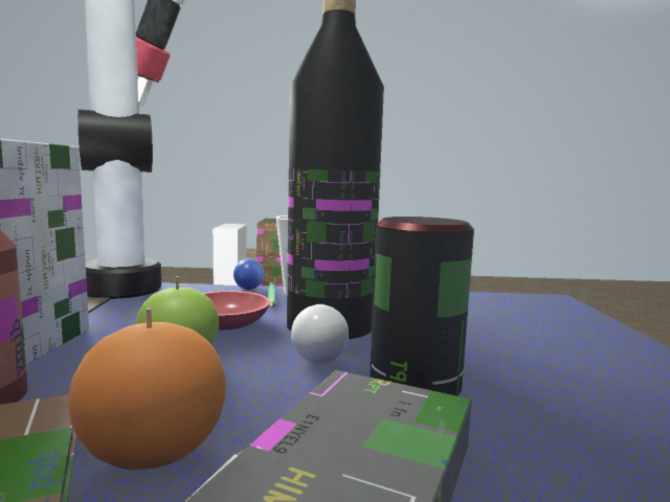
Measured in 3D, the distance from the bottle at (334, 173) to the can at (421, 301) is 0.159 metres.
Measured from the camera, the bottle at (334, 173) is 0.409 metres away.
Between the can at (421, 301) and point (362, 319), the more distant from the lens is point (362, 319).
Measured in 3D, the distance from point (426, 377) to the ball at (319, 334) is 0.090 metres.
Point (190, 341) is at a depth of 0.240 metres.
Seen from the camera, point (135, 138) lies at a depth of 0.539 metres.
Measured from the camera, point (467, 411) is 0.250 metres away.
